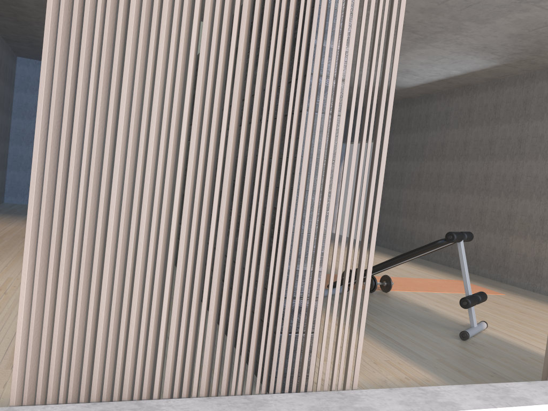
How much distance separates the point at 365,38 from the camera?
220 inches

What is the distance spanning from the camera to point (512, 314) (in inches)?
173

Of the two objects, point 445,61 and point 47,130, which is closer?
point 47,130

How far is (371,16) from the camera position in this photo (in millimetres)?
1590

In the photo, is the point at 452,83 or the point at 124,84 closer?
the point at 124,84

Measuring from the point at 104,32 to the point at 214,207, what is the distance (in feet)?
1.91

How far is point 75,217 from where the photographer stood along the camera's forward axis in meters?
1.35

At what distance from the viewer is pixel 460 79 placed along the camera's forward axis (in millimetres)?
6893

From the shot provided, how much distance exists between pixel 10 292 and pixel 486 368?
311 centimetres

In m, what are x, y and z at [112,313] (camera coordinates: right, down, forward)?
(-0.47, 0.31, 1.38)

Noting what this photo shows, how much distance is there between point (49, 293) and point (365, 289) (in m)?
1.01

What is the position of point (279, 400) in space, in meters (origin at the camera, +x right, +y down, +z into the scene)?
(0.02, 0.62, 1.51)

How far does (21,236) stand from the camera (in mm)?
5541

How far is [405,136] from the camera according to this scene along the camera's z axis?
28.1ft

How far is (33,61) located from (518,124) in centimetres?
844

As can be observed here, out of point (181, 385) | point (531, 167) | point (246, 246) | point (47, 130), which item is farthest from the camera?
point (531, 167)

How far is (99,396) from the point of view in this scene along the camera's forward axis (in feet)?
4.60

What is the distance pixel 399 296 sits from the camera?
463 cm

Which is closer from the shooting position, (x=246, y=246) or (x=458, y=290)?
(x=246, y=246)

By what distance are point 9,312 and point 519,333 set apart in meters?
3.64

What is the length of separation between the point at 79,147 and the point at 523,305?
4893 millimetres

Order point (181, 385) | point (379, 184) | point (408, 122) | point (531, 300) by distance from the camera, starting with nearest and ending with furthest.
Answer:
point (181, 385) < point (379, 184) < point (531, 300) < point (408, 122)

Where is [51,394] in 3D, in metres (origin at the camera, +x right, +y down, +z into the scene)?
(-0.63, 0.53, 1.34)
